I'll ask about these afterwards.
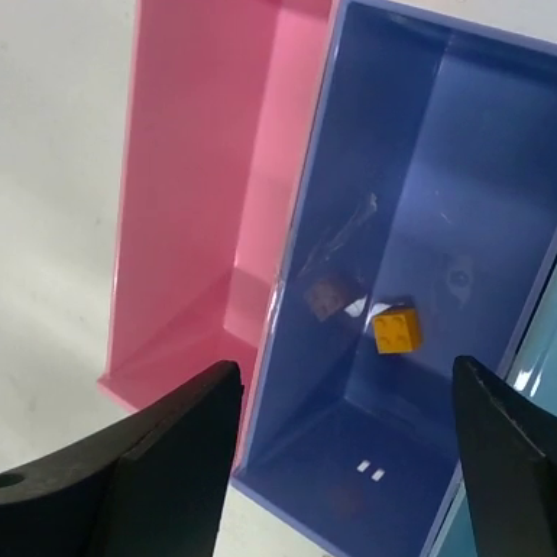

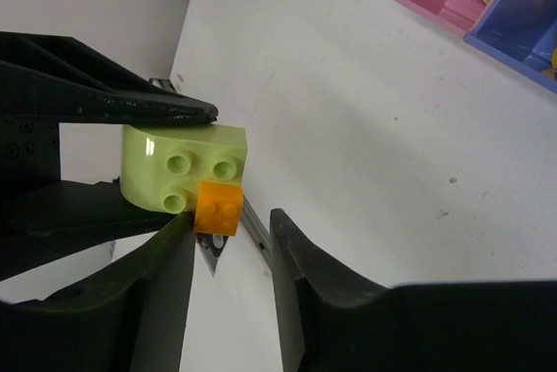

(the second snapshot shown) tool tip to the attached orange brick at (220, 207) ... 0.013 m.
